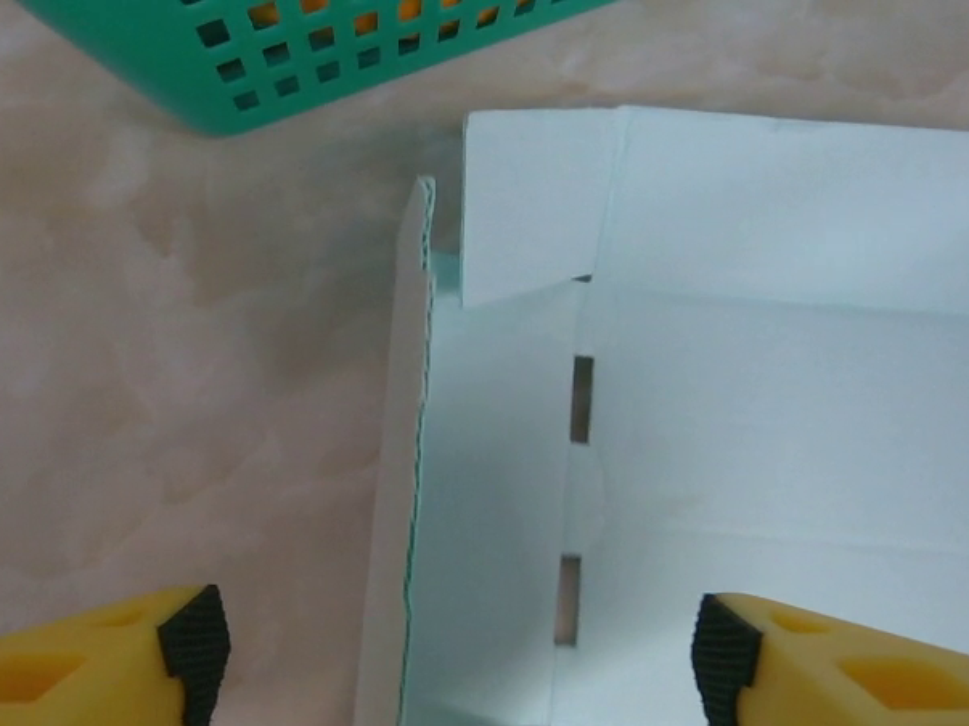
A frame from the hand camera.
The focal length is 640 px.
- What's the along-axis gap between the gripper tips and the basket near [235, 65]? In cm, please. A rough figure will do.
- The basket near [235, 65] is 9 centimeters ahead.
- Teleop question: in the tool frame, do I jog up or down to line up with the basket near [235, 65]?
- It's up.
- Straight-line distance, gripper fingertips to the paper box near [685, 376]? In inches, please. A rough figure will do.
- The paper box near [685, 376] is 4 inches away.
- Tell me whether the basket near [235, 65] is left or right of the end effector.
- The answer is left.
